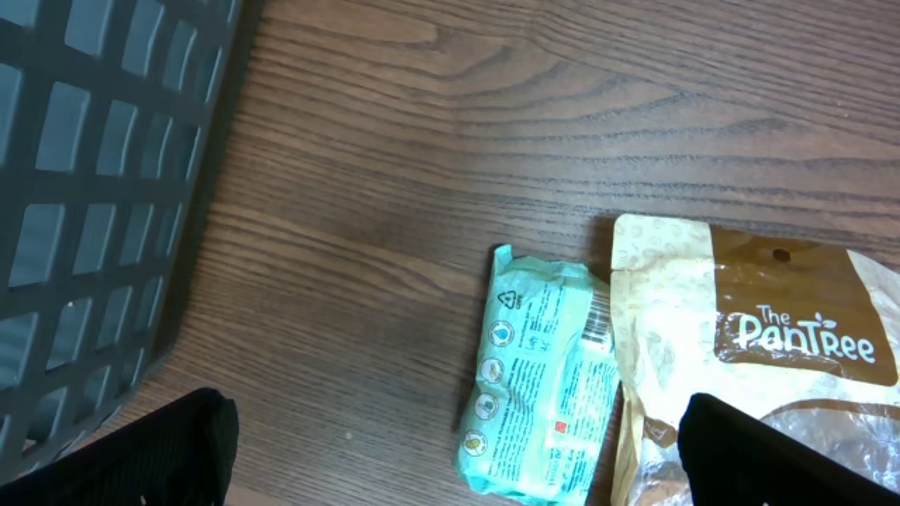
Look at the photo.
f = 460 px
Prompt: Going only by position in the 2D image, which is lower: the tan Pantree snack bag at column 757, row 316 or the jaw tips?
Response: In the 2D image, the jaw tips appear lower than the tan Pantree snack bag at column 757, row 316.

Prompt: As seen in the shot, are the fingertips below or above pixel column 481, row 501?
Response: In the shot, the fingertips are above pixel column 481, row 501.

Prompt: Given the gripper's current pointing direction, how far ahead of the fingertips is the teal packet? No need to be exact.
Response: Along the tool axis, the teal packet sits beyond the tool tip by 10 cm.

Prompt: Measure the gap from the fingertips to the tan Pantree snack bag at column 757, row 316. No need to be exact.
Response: The tan Pantree snack bag lies roughly 16 cm from the fingertips.

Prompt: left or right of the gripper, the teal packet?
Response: Relative to the end effector, the teal packet falls on the right.

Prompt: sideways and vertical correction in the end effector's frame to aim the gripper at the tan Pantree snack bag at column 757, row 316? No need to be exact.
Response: The in-plane displacement from the gripper axis to the tan Pantree snack bag at column 757, row 316 amounts to 13 cm right and 4 cm down.

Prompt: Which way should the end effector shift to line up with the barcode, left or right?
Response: The side of the gripper that the barcode is on is the right.

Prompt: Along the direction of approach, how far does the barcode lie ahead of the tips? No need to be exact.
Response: The remaining forward travel before the fingers are even with the barcode is 12 cm.

